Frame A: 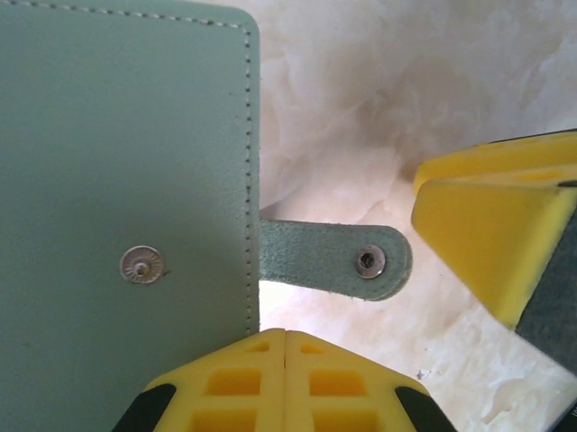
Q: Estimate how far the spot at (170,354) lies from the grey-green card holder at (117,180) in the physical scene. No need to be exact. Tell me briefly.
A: Close to 4cm.
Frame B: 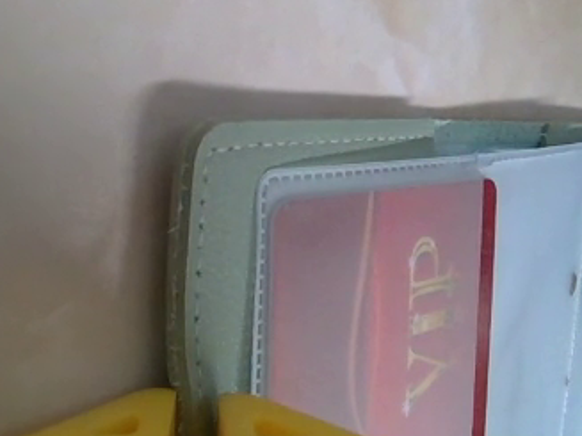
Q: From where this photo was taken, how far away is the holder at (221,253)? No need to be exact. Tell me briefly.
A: The holder at (221,253) sits about 9cm away.
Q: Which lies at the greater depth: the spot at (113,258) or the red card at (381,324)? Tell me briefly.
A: Farther: the red card at (381,324)
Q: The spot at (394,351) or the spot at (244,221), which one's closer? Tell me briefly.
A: The spot at (244,221) is closer to the camera.
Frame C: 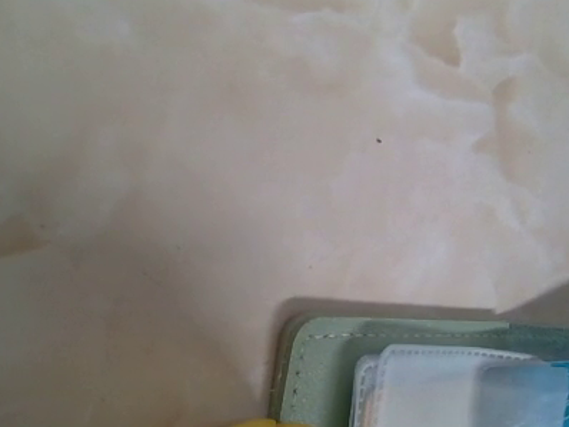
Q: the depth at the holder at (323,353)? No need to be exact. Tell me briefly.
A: 10cm from the camera.
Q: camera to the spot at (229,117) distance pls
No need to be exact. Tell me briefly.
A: Somewhere near 9cm.
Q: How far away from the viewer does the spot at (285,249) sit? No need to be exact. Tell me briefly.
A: I'd say 9cm.
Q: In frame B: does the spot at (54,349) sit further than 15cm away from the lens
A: Nope.
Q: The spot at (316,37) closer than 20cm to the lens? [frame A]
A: Yep.
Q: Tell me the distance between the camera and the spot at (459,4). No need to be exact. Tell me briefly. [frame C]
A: About 11cm.
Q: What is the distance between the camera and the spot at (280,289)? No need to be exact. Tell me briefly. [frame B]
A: The depth is 10cm.
